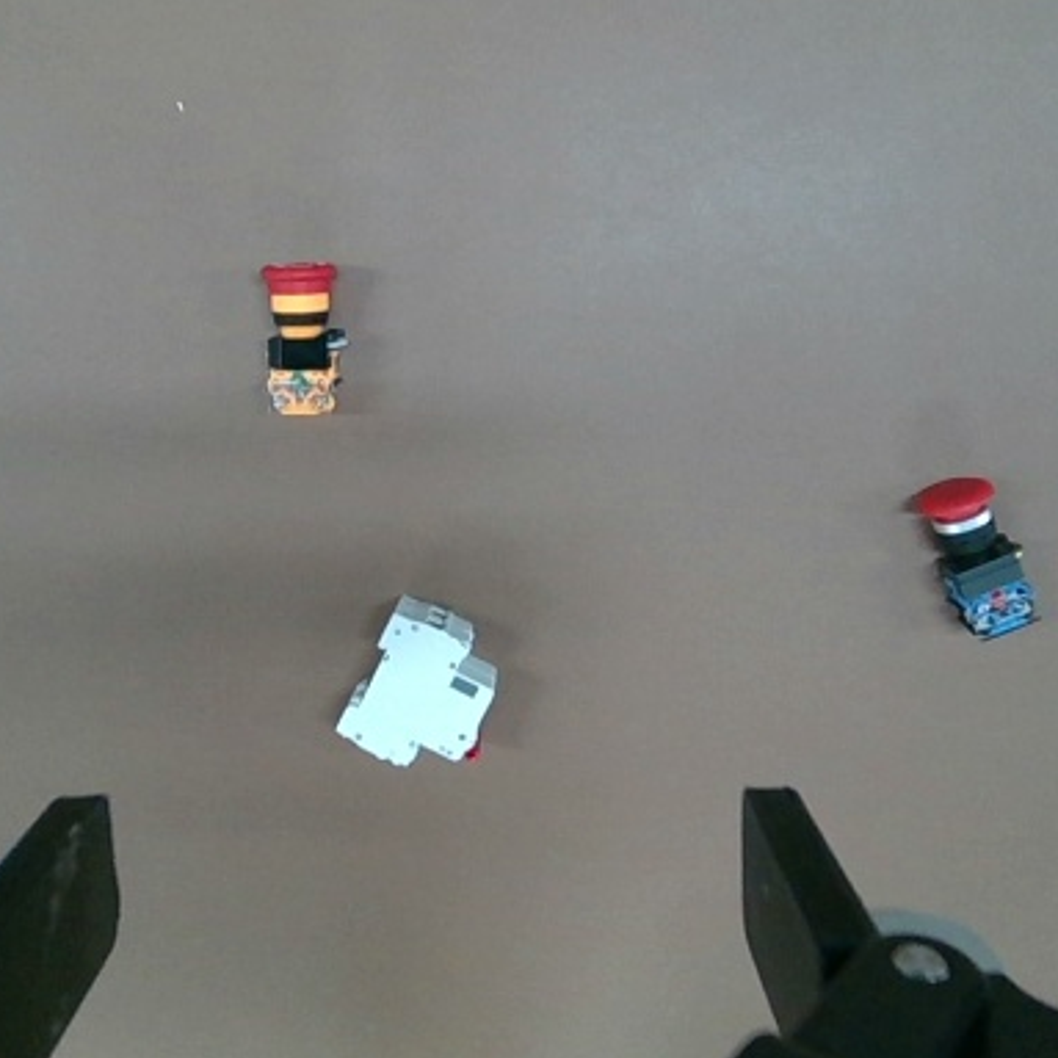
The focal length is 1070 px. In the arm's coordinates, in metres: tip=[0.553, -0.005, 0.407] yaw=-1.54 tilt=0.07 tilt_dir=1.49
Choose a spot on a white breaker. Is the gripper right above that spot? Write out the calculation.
White breaker: at (418, 689)
Going straight down, the gripper lands at: (523, 449)
Error right in the image ~ -0.055 m
Error up in the image ~ -0.122 m
Image right, in the arm's axes = (cos(yaw), sin(yaw)) = (cos(-1.54), sin(-1.54)) = (0.031, -1.000)
Image up, in the arm's axes = (-sin(yaw), cos(yaw)) = (1.000, 0.031)
Move = error right * image right + error up * image up = -0.055 * (0.031, -1.000) + (-0.122) * (1.000, 0.031) = (-0.124, 0.051) m
Goal = tip + move = (0.553, -0.005) + (-0.124, 0.051) = (0.429, 0.046) m
Length of the move = sqrt((-0.124)**2 + 0.051**2) = 0.134 m
Lined up (within 0.02 m)? 0.134 >= 0.02, so no
